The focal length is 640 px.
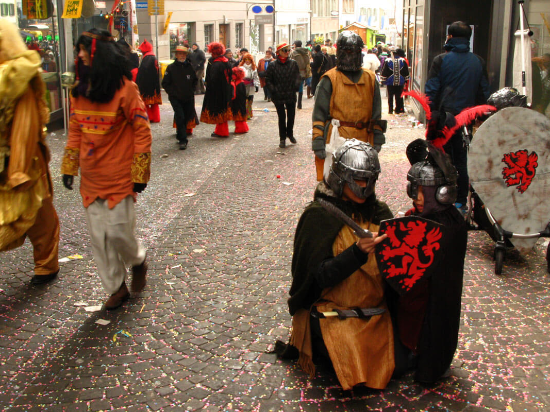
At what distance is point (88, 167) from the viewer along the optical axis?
4411 millimetres

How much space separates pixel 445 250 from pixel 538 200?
7.48 feet

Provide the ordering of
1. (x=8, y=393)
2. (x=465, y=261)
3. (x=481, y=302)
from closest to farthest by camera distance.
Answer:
(x=8, y=393), (x=481, y=302), (x=465, y=261)

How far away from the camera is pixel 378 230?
341 centimetres

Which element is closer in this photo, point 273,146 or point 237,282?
point 237,282

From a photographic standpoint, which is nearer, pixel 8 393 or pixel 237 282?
pixel 8 393

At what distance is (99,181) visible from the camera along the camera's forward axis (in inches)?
173

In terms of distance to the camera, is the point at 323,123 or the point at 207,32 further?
the point at 207,32

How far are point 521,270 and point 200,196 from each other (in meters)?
3.99

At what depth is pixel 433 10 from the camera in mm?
14316

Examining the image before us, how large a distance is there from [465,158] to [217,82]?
661 centimetres

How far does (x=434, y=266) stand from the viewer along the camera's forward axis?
3.26 m

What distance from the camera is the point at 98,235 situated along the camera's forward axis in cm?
445

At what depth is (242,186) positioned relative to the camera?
28.0 ft

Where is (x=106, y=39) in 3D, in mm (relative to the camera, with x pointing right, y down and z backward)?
(-1142, -1130, -4350)

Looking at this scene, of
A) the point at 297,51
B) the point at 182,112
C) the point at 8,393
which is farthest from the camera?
the point at 297,51

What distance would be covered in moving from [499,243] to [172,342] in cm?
280

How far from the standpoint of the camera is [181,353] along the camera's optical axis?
400 cm

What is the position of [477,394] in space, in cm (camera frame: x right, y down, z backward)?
(111, 104, -352)

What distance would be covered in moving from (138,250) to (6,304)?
1074 mm

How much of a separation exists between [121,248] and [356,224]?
204 centimetres

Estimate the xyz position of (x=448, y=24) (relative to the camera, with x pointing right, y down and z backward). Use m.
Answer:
(3.85, -4.02, -14.22)

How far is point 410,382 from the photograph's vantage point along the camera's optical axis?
11.9ft
